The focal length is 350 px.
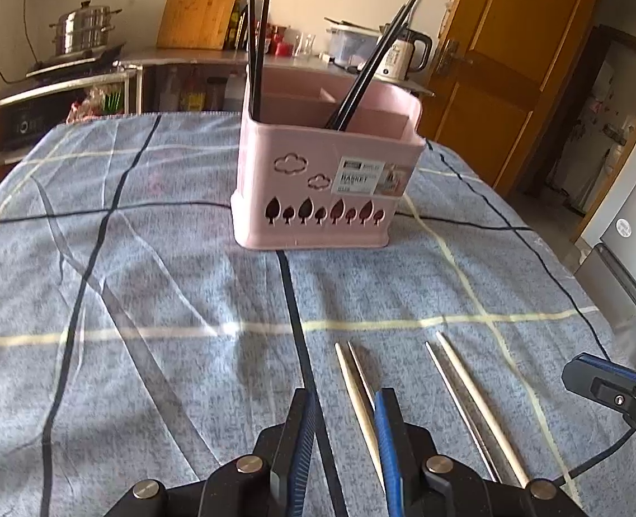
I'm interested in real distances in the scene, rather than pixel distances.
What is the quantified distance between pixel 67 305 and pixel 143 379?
0.09 m

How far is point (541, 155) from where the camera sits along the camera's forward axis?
258.2 centimetres

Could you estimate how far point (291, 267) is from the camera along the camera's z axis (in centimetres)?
27.7

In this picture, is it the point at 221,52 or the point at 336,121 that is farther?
the point at 221,52

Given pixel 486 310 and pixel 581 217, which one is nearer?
pixel 486 310

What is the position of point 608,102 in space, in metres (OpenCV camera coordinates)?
(2.880, -1.792, 2.316)

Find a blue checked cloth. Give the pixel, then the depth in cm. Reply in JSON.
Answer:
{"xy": [128, 282], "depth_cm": 23.1}

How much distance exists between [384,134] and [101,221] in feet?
0.90

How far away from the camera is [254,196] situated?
0.27 metres

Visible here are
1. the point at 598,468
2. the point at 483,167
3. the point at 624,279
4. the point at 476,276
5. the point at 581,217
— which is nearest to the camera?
the point at 598,468

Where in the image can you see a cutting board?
(201, 8)

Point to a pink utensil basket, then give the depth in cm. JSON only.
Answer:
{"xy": [324, 181], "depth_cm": 27.1}

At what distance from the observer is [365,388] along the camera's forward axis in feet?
0.67

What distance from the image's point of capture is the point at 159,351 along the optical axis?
0.640ft

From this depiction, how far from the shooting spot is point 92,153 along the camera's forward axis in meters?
0.39

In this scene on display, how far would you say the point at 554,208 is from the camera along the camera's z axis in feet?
9.49

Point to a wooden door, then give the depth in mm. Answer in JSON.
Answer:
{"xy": [514, 41], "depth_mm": 1173}

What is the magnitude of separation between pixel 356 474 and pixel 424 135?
1.56m

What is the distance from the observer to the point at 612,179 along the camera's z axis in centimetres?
194.8

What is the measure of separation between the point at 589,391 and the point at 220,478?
17.9 cm

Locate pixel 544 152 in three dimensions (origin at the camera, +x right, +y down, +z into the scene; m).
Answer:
(2.029, -1.065, 2.568)
